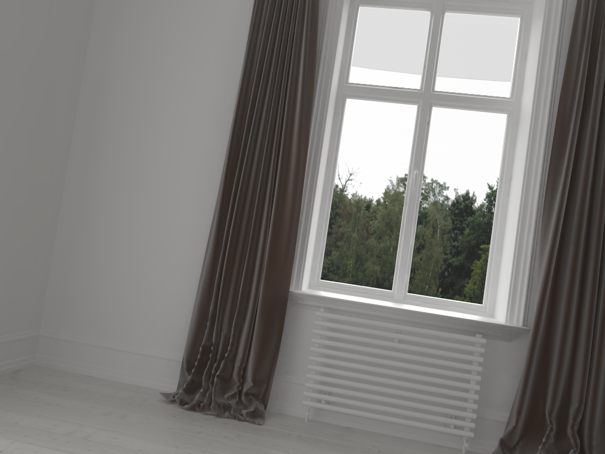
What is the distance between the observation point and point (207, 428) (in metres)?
2.49

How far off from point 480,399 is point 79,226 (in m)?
2.50

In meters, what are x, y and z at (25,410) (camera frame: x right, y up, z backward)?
(-1.26, -0.83, -2.38)

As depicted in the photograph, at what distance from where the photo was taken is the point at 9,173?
2.73m

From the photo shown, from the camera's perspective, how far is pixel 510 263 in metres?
2.86

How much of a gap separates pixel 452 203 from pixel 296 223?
40.1 inches

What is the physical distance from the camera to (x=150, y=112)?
3155mm

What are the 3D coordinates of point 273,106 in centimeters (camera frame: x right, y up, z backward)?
(-16, 67, -290)

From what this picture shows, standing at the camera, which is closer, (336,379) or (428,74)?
(336,379)

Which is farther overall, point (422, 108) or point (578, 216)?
point (422, 108)

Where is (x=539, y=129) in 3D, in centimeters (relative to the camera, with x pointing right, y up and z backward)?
(128, 53, -282)

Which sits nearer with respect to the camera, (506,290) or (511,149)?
(506,290)

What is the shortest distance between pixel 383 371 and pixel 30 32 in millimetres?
2558

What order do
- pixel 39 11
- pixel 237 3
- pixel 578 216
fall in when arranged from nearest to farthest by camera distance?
pixel 578 216
pixel 39 11
pixel 237 3

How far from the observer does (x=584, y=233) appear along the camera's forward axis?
264cm

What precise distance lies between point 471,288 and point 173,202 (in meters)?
1.85

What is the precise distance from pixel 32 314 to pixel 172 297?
837 mm

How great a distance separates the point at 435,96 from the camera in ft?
10.6

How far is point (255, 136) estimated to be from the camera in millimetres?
2925

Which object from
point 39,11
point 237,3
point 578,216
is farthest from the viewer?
point 237,3

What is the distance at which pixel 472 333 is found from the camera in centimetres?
277

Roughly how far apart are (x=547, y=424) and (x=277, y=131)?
79.9 inches

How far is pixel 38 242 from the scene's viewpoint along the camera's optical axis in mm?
3041
